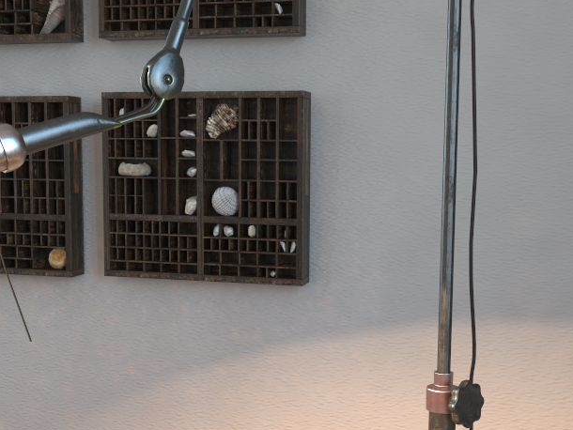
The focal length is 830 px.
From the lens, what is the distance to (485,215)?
5.65 ft

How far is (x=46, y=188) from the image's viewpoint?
1.93m

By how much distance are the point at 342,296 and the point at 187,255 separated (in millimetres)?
354

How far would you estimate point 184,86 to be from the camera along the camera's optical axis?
1902 mm

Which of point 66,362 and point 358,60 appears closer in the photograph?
point 358,60

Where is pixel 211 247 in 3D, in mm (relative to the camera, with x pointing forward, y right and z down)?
(1827, -163, 71)

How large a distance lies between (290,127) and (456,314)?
536 mm

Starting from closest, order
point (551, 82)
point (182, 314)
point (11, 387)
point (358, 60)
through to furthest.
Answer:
point (551, 82) < point (358, 60) < point (182, 314) < point (11, 387)

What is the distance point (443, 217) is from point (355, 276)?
0.84 m

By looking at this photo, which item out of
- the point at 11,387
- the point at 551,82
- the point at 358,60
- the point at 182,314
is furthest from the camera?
the point at 11,387

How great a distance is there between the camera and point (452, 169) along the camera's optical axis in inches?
38.0

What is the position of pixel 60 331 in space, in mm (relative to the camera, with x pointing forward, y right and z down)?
(2006, -540, 280)

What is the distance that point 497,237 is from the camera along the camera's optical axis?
172 cm

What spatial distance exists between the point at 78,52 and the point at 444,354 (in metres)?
1.33

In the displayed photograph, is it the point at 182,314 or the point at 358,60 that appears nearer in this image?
the point at 358,60

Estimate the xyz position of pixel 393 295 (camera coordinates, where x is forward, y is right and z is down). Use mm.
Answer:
(1780, 229, 173)

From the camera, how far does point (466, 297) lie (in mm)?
1736

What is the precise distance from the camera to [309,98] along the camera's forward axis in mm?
1786

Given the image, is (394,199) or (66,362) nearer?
(394,199)

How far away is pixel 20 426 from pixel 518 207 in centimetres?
129

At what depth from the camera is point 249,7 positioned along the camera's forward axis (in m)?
1.85

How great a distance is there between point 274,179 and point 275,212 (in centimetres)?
7

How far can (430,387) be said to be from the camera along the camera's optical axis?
97cm
